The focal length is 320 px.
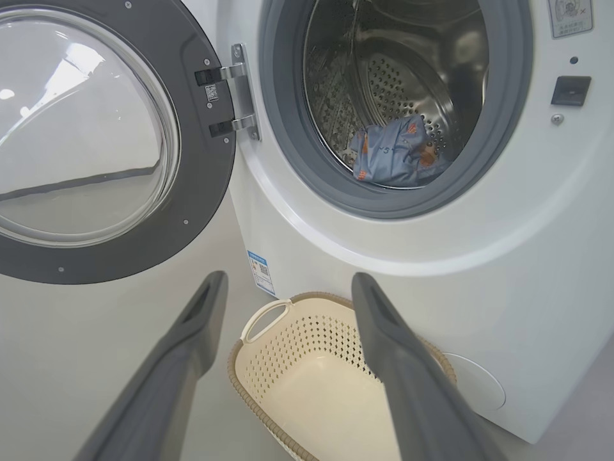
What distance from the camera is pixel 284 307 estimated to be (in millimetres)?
545

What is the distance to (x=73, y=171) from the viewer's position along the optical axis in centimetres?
36.7

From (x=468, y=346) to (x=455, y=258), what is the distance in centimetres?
11.9

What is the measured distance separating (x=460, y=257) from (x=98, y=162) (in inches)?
18.14

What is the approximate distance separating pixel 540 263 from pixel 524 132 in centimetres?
12.0

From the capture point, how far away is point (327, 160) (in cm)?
51.1

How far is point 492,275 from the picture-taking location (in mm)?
339

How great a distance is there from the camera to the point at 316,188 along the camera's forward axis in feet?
1.56

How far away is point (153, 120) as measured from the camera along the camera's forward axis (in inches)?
15.26

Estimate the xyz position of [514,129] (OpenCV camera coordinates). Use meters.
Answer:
(0.179, -0.088, 0.283)

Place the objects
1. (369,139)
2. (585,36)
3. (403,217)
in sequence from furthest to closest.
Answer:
1. (369,139)
2. (403,217)
3. (585,36)

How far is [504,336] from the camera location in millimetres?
362

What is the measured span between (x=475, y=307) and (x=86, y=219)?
0.51m

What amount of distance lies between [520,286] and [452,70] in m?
0.45

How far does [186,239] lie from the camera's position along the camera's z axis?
1.689 feet

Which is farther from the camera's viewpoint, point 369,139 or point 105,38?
point 369,139

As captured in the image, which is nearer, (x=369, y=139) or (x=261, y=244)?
(x=369, y=139)

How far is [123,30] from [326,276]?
1.481 ft

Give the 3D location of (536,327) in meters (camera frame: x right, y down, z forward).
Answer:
(0.233, 0.099, 0.334)

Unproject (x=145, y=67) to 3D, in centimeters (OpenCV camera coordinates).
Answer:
(-20.8, -20.9, 37.6)

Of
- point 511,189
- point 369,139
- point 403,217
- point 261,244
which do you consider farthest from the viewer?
point 261,244

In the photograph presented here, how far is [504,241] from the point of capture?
12.69 inches

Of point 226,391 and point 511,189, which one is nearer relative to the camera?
point 511,189
